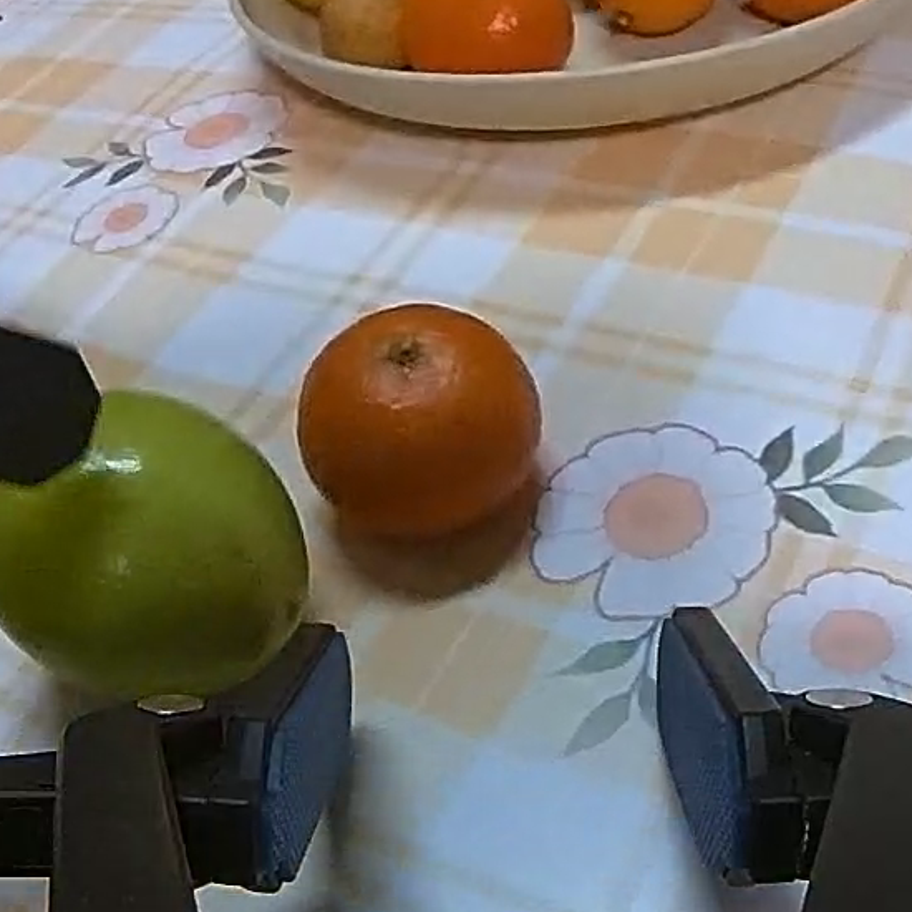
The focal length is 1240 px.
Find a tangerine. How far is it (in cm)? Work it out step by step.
Pixel: (413, 407)
Edges: (297, 422), (541, 422)
Size in pixels = 541 - 297 = 244 px
True size: about 3.8 cm
Depth = focal length * true size / size in pixels = 1240 * 3.8 / 244 = 19.3 cm
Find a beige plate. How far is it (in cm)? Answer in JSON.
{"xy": [737, 55], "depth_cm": 24.7}
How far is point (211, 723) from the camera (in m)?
0.100
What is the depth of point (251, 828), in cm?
9.1
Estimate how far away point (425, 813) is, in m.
0.164
